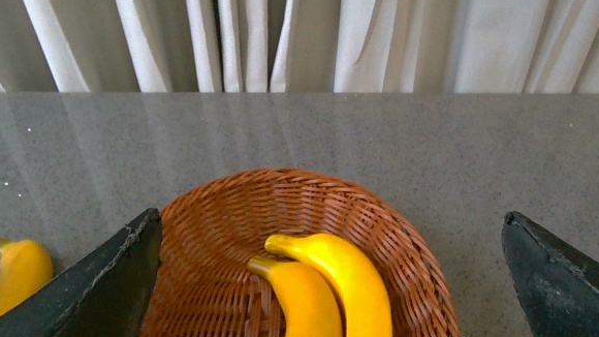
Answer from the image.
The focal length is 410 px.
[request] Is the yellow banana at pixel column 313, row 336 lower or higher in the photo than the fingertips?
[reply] Lower
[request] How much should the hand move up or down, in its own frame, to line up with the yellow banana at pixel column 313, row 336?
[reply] Down 6.9 inches
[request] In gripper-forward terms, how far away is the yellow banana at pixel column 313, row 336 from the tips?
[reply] 3.3 inches
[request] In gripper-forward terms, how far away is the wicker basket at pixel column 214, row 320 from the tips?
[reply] 4.8 inches
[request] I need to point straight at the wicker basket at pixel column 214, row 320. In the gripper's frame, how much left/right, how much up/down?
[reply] Left 2.9 inches; down 8.5 inches
